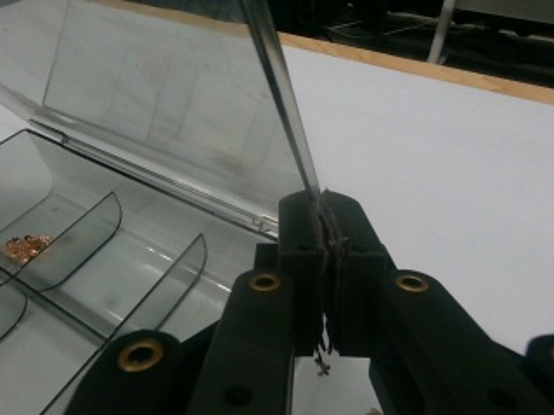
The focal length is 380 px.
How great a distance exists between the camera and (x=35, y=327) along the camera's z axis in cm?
17.1

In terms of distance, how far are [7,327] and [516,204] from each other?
0.275m

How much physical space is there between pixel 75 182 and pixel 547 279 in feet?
0.848

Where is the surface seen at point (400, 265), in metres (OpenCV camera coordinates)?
(0.064, 0.030, 0.194)

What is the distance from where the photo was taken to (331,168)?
246 millimetres

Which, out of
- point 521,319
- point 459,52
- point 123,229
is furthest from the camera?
point 459,52

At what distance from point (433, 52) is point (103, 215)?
66.48 inches

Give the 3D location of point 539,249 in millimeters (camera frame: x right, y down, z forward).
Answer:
(140, 23, 199)

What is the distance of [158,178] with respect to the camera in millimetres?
172

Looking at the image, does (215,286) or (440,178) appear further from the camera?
(440,178)

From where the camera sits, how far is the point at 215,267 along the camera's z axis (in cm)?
18.8

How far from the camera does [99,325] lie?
172mm

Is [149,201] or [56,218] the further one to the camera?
[56,218]

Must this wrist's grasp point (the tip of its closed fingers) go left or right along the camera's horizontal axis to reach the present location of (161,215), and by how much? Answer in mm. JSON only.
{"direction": "left", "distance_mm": 67}

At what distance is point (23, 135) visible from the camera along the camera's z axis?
203mm

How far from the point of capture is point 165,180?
6.72 inches

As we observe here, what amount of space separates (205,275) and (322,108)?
0.561ft

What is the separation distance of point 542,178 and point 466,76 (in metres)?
0.164

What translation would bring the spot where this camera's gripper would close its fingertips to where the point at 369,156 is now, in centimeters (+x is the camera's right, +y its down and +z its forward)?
(5.3, -4.1, 14.1)

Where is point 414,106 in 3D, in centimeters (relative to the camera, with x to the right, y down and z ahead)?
(10.8, -7.9, 29.4)

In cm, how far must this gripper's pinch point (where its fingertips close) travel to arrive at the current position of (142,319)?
9.0

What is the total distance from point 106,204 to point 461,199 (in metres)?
0.201

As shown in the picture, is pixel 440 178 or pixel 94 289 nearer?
pixel 94 289

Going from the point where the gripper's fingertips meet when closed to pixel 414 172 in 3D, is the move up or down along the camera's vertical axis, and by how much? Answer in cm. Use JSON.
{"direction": "up", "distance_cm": 2.9}

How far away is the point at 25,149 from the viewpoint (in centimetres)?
20.7

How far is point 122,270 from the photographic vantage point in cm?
19.3

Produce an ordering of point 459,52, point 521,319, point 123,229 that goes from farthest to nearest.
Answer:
point 459,52, point 123,229, point 521,319
